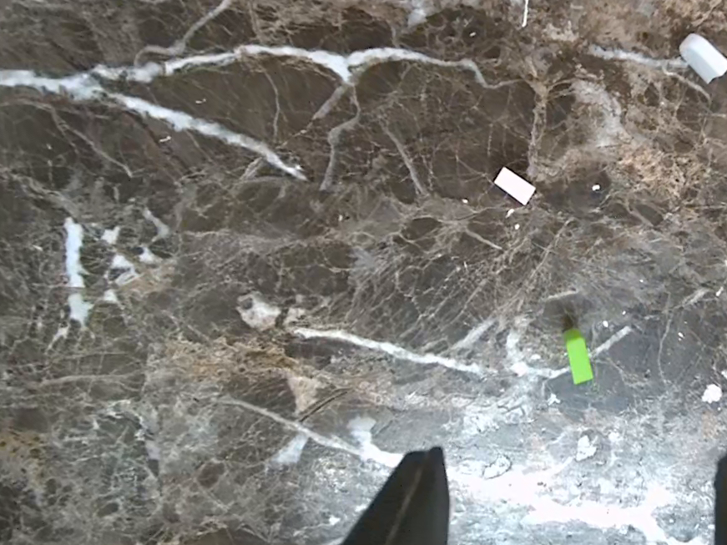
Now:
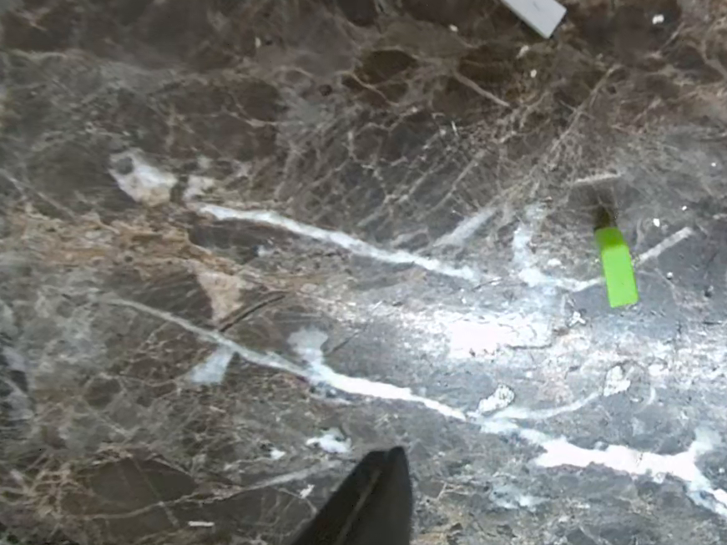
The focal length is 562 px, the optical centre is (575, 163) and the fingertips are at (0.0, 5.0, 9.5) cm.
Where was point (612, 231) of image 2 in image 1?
[574, 332]
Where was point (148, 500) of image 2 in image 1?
out of view
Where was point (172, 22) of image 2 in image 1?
[287, 208]
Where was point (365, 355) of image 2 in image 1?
[401, 435]
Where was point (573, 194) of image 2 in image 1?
[547, 307]
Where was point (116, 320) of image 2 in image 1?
[228, 416]
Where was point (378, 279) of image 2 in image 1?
[412, 376]
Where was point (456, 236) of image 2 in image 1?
[467, 341]
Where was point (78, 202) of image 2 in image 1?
[212, 330]
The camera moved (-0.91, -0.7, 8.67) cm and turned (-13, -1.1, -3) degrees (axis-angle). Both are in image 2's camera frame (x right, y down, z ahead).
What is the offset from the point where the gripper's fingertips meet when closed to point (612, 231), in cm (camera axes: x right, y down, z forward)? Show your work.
Match in image 1: (574, 332)
Lens distortion: small
Without the rotation = (574, 332) rotated by (13, 1.1, 3) degrees = (579, 200)
Disparity in x = 579 − 612 = -33 px
Pixels from centre = 579 − 575 = 4 px
Depth = (focal length × move right − pixels from centre × move ahead) / disparity = (562 × (-0.91) − 4 × 8.67) / (-33) = (-511.42 − 34.68) / (-33) = -546.1 / (-33) = 16.5 cm
Right of the camera = (x − centre x) × depth / focal length = (612 − 575) × 16.5 / 562 = 1.1 cm
Down from the camera = (y − centre y) × depth / focal length = (231 − 163) × 16.5 / 562 = 2.0 cm
Offset = (right, down, depth) − fingertips = (1.1, 2.0, 16.5) − (0.0, 5.0, 9.5) = (1.1, -3.0, 7.0) cm
Between the fingers? no
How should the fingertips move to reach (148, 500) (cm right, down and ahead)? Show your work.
Match in image 1: out of view, so can't triangulate
Depth ≈ 17.5 cm
Right of the camera ≈ -13.4 cm
Down from the camera ≈ 9.9 cm
Offset = (right, down, depth) − fingertips = (-13.4, 9.9, 17.5) − (0.0, 5.0, 9.5) = (-13.4, 4.9, 8.0) cm
Between the fingers? no
